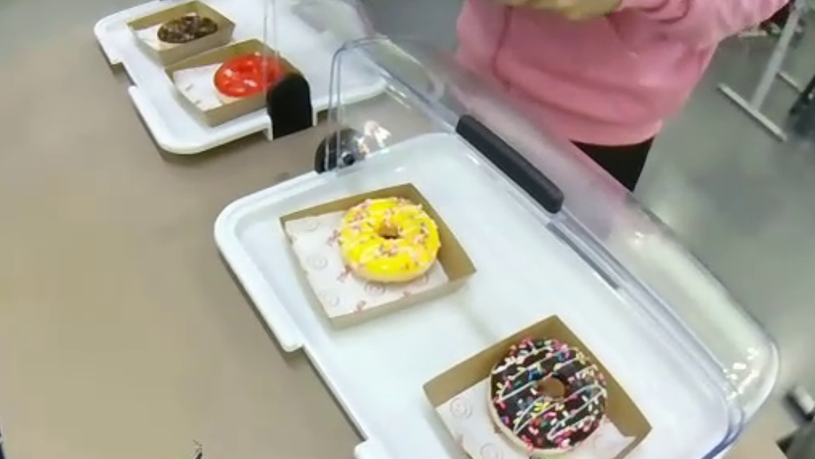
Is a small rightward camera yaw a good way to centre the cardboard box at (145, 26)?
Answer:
no
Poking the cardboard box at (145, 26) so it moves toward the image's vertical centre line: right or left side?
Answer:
left
